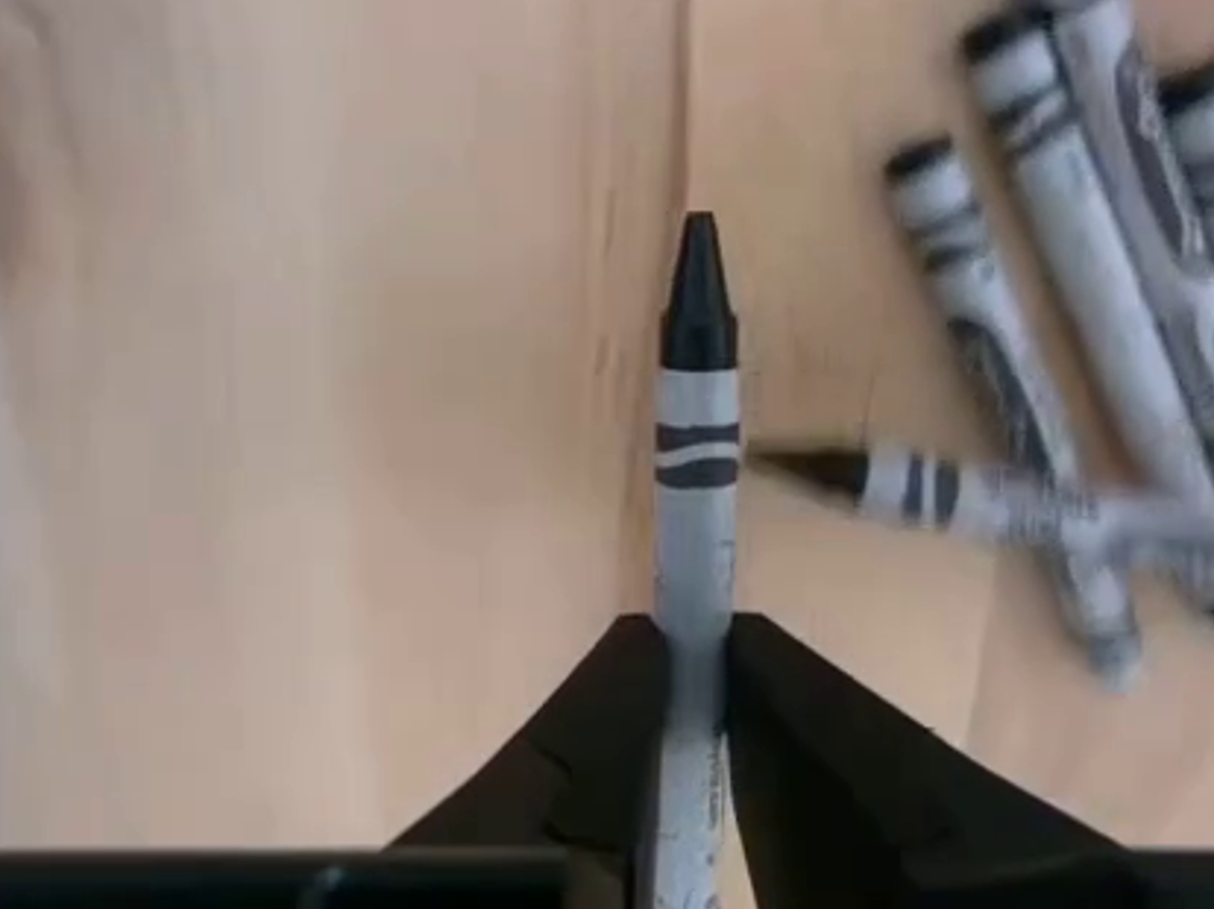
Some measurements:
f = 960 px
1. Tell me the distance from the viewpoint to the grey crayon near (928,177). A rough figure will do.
0.11 metres.
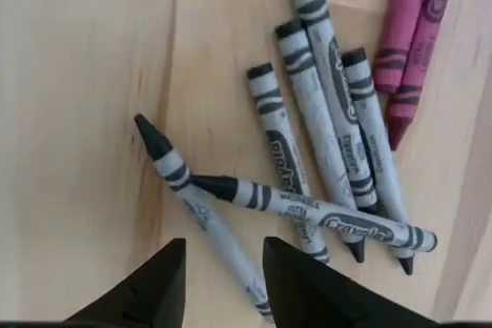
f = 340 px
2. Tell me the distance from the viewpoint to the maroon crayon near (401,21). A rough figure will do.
0.11 metres.
